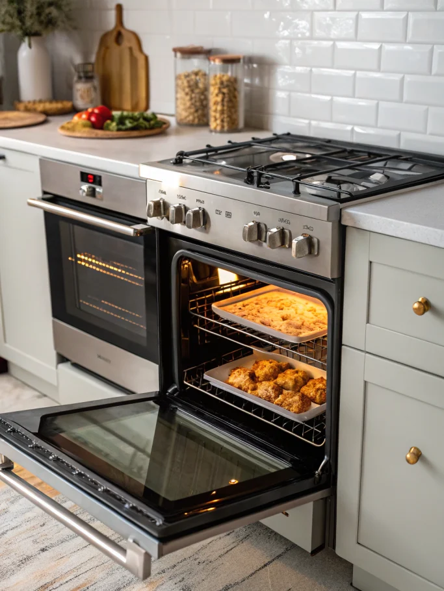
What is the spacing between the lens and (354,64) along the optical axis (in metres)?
2.36

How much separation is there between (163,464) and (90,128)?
150 centimetres

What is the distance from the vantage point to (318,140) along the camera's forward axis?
2428mm

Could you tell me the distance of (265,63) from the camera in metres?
2.67

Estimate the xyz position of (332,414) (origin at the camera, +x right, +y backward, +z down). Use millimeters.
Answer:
(268, -1750, 290)

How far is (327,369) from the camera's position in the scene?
5.70 ft

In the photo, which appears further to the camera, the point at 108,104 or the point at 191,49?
the point at 108,104

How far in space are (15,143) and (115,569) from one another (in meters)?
1.53

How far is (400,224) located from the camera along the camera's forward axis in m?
1.51

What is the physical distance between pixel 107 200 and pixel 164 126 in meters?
0.58

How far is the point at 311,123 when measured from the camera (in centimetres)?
257

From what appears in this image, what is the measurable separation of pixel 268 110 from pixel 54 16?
1229mm

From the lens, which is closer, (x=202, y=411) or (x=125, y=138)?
(x=202, y=411)

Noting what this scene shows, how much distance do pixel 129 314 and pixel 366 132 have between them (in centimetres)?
99

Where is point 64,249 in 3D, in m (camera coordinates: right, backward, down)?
(-0.57, -2.58, -0.17)

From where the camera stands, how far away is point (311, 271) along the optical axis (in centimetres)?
167

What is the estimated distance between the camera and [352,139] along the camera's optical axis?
2.45 metres

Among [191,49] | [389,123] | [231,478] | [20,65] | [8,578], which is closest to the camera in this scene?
[231,478]

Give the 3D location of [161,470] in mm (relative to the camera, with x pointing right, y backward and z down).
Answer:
(-137, -1639, 398)

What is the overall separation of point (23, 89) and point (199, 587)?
2441 millimetres

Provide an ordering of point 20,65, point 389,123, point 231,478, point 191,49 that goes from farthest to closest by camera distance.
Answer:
point 20,65
point 191,49
point 389,123
point 231,478

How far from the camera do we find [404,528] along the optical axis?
1.67 metres
